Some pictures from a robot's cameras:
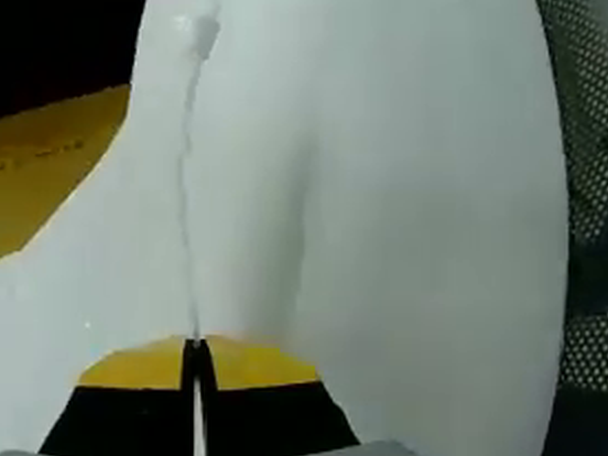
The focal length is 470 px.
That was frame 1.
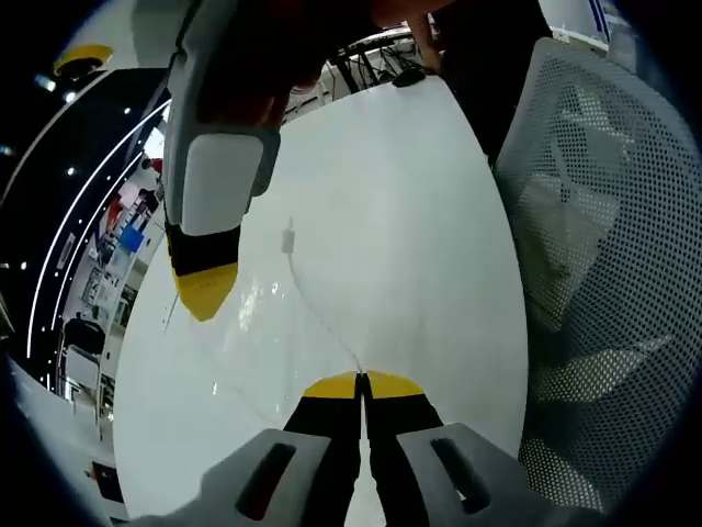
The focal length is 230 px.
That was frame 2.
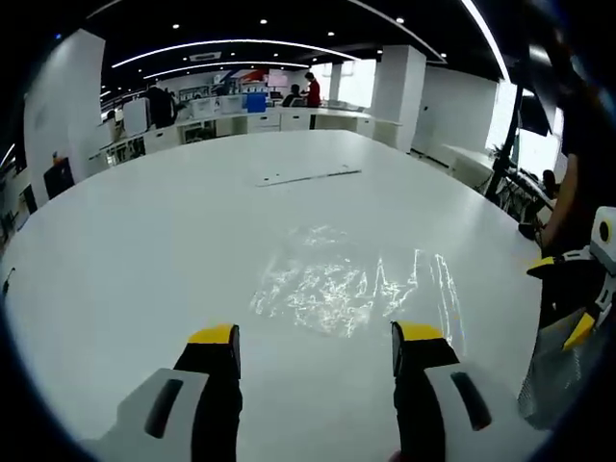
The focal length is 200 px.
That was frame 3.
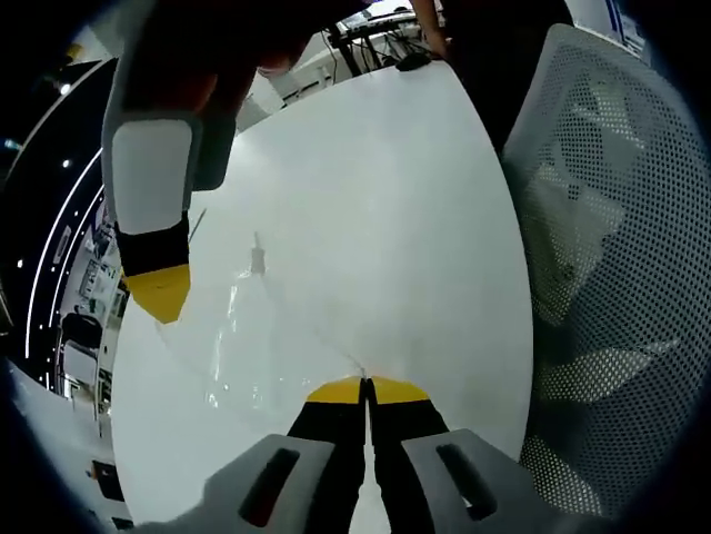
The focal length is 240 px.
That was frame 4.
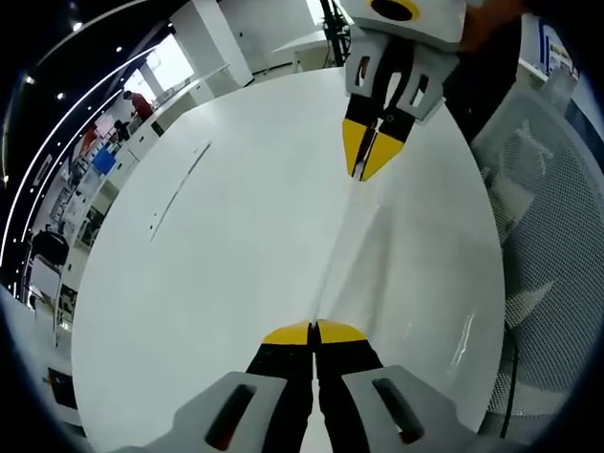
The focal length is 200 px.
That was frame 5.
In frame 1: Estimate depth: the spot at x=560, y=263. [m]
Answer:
0.140 m.
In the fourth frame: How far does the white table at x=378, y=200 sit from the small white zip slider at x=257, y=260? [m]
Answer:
0.162 m.
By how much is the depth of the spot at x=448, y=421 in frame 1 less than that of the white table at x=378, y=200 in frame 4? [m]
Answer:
0.095 m.
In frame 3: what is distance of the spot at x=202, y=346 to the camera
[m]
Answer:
0.074 m.
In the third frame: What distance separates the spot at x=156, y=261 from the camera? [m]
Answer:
0.223 m.
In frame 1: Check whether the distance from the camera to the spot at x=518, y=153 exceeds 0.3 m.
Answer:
No.
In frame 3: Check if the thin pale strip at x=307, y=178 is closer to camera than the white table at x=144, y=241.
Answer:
No.
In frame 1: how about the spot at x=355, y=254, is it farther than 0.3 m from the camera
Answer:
No.
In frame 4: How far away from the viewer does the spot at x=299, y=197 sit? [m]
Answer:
0.293 m.
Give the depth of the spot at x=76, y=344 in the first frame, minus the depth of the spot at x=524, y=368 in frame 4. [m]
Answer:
0.050 m.
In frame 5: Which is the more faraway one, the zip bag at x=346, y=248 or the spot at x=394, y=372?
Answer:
The zip bag at x=346, y=248.
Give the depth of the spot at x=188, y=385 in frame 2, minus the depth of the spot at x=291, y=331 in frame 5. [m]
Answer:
0.151 m.
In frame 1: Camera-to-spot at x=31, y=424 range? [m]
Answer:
0.156 m.
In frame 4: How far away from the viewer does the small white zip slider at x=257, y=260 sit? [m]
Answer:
0.269 m.
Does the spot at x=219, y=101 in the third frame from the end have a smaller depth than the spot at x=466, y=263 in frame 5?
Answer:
No.
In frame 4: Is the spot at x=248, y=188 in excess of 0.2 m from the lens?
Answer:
Yes.
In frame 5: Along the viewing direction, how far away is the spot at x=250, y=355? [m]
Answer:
0.180 m.
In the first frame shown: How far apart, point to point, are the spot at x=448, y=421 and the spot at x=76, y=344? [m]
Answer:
0.136 m.
